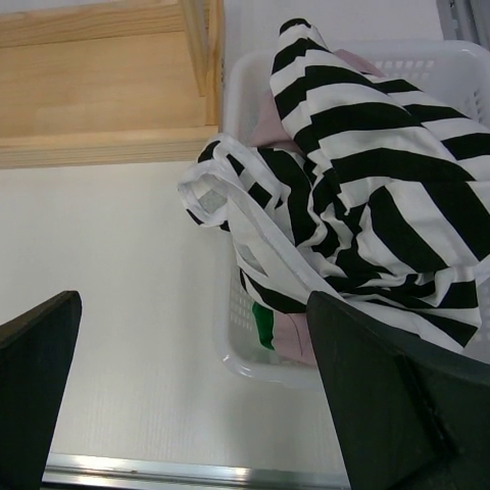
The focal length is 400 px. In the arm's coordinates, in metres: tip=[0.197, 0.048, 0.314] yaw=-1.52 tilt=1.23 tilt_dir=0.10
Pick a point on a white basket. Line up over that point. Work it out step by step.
White basket: at (456, 71)
Spot straight below the gripper: (231, 355)
Error right in the image: about 0.244 m
Error up in the image: about 0.281 m
Image right, in the arm's axes = (cos(yaw), sin(yaw)) = (cos(-1.52), sin(-1.52)) = (0.051, -0.999)
Image up, in the arm's axes = (-sin(yaw), cos(yaw)) = (0.999, 0.051)
Move = error right * image right + error up * image up = 0.244 * (0.051, -0.999) + 0.281 * (0.999, 0.051) = (0.293, -0.229) m
Goal = tip + move = (0.197, 0.048) + (0.293, -0.229) = (0.490, -0.181) m
Length of the move = sqrt(0.293^2 + (-0.229)^2) = 0.372 m
Lined up before the move (within 0.02 m)? 0.372 >= 0.02, so no
